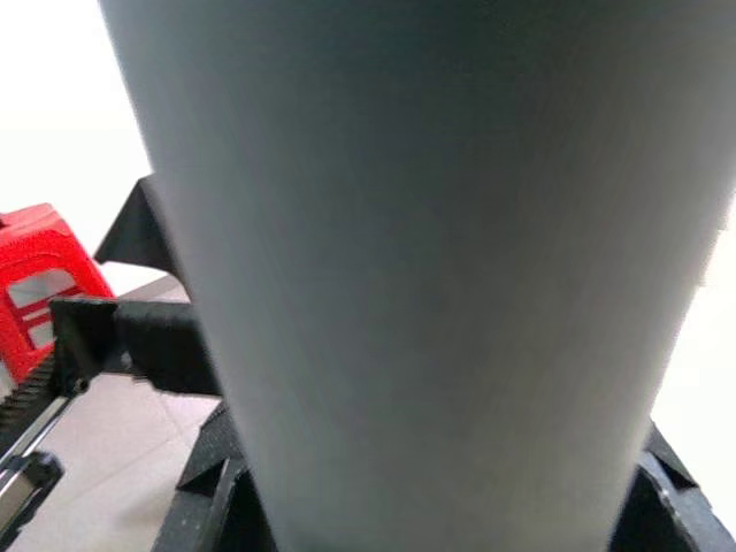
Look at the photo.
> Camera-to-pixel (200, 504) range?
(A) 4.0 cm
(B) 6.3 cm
(B) 6.3 cm
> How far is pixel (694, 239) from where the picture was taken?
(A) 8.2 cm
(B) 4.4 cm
(B) 4.4 cm
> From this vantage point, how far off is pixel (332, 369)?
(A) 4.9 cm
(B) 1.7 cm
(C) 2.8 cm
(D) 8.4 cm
(A) 4.9 cm
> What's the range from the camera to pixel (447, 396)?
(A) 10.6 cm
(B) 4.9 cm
(B) 4.9 cm
